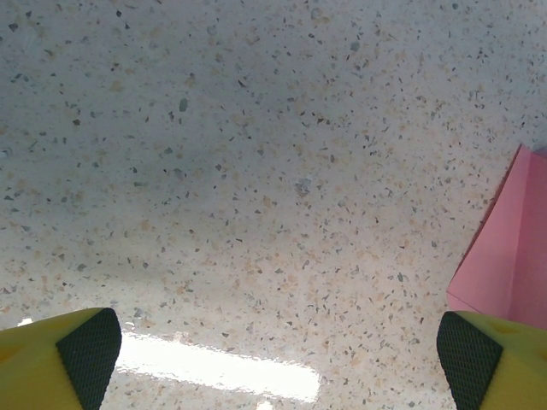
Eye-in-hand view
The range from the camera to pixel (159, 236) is 5.5 inches.
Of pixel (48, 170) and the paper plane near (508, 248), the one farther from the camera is the paper plane near (508, 248).
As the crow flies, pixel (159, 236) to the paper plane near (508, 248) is 7.7 inches.
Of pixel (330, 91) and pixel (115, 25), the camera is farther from pixel (330, 91).
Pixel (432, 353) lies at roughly 7.3 inches from the camera.
